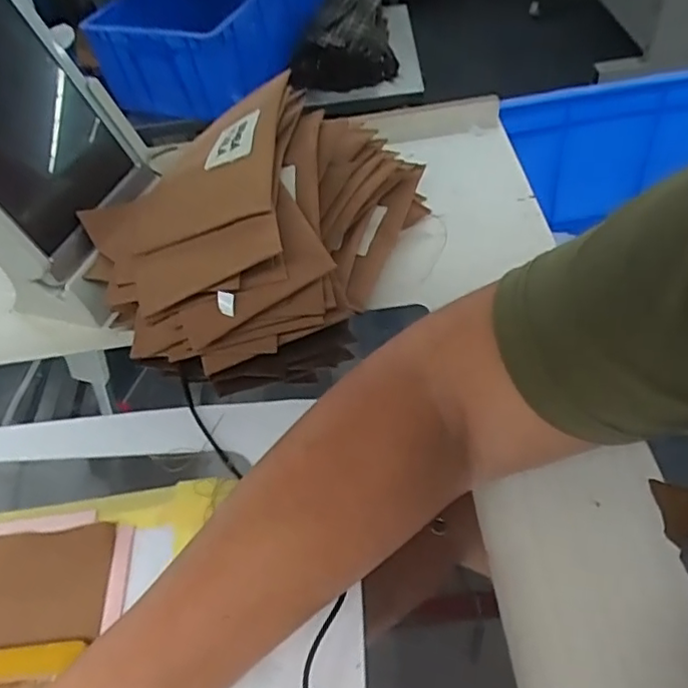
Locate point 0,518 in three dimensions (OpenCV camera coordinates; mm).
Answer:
(-210, 106, 380)

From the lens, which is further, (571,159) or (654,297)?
(571,159)

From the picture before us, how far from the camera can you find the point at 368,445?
0.270m

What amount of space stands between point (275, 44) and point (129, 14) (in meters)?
0.517

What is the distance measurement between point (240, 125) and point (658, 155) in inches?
22.52

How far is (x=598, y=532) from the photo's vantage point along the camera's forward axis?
350 millimetres

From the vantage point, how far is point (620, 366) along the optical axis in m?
0.234

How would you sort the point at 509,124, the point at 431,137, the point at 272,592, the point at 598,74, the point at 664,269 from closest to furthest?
1. the point at 664,269
2. the point at 272,592
3. the point at 431,137
4. the point at 509,124
5. the point at 598,74

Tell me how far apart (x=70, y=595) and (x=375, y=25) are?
148.3 cm

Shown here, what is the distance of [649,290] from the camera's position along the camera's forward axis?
0.221 metres

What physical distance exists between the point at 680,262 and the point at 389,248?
0.316 meters

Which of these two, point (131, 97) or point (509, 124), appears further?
point (131, 97)

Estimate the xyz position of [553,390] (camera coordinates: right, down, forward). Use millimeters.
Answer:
(85, 19, 252)

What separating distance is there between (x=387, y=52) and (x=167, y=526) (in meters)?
1.367

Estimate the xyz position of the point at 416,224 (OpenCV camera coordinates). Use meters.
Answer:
(0.063, -0.104, 0.538)

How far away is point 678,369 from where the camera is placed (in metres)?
0.227

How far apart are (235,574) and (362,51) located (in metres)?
1.396

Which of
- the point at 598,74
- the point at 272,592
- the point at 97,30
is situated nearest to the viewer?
the point at 272,592

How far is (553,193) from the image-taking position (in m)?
0.827

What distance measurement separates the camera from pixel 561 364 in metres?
0.245

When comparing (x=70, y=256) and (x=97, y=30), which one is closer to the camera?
(x=70, y=256)

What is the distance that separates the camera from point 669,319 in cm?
21.9

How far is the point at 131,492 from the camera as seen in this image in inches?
15.00
